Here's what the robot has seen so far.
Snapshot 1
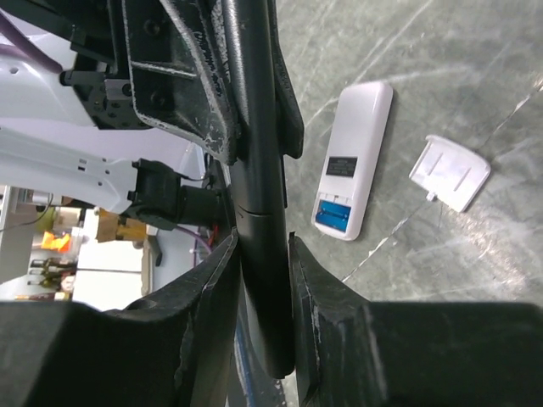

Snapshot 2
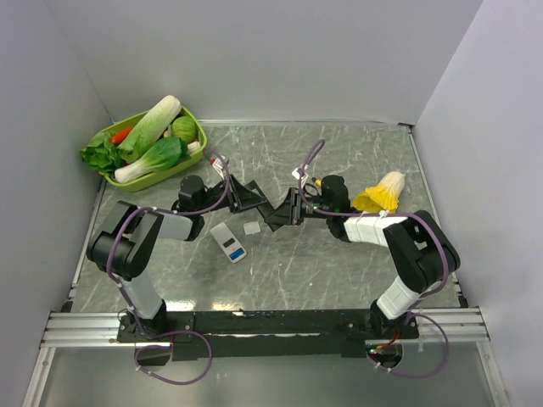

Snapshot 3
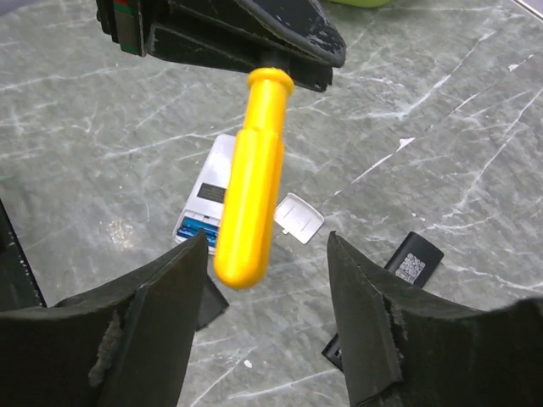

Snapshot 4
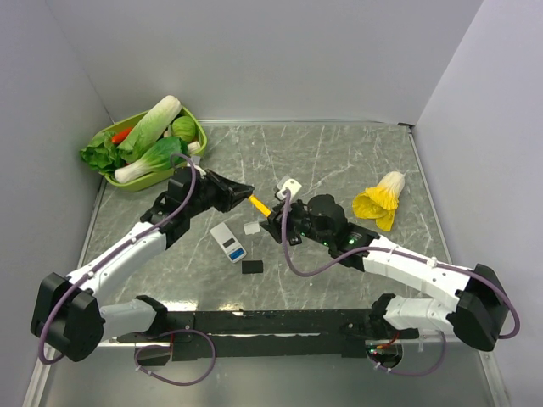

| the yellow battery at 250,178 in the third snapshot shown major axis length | 8.2 cm |
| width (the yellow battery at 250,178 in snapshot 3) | 1.8 cm |
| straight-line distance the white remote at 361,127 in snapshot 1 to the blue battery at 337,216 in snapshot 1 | 7.7 cm |
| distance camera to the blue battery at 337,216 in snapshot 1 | 28.6 cm |
